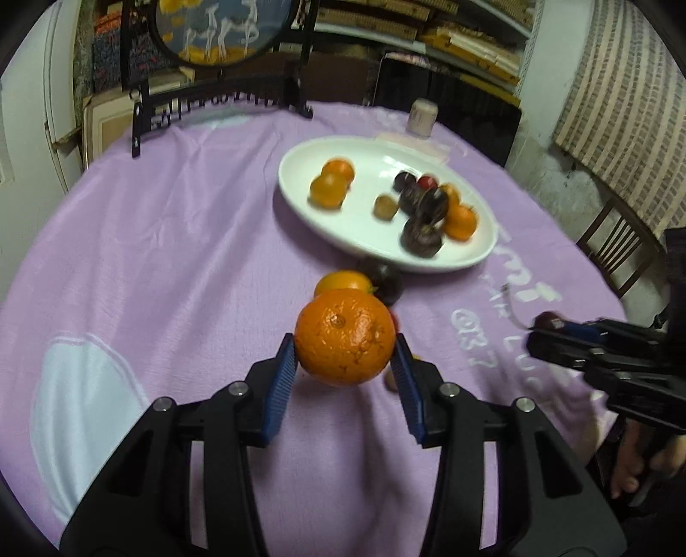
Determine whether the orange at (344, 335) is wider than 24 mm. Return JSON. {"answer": true}
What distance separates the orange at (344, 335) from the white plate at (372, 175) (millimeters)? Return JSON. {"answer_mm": 287}
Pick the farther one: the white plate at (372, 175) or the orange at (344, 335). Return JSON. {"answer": "white plate"}
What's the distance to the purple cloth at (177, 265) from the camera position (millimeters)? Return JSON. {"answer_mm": 188}
